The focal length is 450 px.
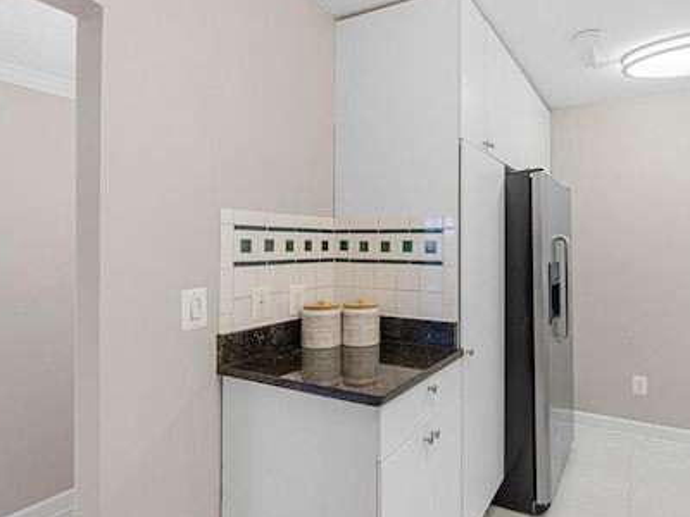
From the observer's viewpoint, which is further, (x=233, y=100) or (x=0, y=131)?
(x=0, y=131)

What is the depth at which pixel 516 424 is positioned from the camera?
2099mm

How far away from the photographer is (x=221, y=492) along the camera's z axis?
1605mm

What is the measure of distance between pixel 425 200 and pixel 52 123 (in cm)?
191

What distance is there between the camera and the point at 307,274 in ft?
6.29

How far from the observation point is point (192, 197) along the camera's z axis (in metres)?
1.48

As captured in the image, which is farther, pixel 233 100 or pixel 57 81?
pixel 57 81

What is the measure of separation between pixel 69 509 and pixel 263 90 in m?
2.32

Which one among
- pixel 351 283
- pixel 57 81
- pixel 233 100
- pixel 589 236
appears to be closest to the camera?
pixel 233 100

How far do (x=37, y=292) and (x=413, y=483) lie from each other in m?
2.06

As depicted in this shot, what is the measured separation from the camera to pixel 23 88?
2.35 meters

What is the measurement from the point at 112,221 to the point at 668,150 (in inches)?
122

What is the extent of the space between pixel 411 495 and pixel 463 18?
5.59ft

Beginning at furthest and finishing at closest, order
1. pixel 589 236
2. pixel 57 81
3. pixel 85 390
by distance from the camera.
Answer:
pixel 589 236 > pixel 57 81 > pixel 85 390

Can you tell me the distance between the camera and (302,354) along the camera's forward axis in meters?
1.75

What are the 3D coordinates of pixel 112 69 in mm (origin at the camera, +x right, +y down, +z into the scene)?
(-590, -497, 1284)

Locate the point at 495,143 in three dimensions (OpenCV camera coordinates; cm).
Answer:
(71, -53, 201)

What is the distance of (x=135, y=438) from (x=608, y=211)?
2953 millimetres

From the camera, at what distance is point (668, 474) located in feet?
7.73

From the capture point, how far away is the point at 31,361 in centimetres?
245

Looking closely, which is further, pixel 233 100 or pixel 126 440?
pixel 233 100

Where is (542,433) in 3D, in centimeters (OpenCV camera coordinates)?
(93, 81, 202)

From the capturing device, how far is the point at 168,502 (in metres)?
1.45
